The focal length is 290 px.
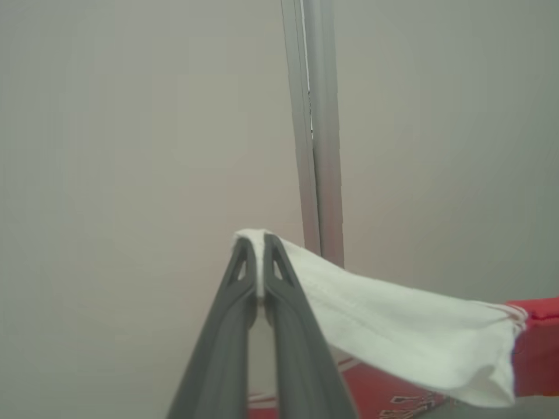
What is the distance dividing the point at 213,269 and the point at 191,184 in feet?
0.379

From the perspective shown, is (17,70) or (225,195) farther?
(225,195)

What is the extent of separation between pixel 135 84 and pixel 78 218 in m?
0.152

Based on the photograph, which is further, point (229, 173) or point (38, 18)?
point (229, 173)

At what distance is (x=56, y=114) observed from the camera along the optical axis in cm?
25.8

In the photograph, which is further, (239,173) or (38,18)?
(239,173)

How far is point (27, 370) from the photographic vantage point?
276mm

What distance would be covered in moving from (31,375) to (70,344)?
0.051 metres

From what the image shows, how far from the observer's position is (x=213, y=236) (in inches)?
14.30

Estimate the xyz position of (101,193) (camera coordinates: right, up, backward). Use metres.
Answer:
(-0.188, 0.017, -0.290)

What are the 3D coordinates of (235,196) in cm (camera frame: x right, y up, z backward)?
(-5.7, 1.6, -36.9)

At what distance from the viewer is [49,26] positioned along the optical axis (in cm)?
24.3

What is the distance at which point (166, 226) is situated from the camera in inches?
13.02

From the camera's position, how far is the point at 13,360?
0.268m

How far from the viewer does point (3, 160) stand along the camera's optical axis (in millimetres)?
243

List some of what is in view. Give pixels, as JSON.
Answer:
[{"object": "jersey", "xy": [414, 343]}]

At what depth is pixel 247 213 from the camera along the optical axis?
15.00 inches

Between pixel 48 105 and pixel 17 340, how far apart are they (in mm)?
244
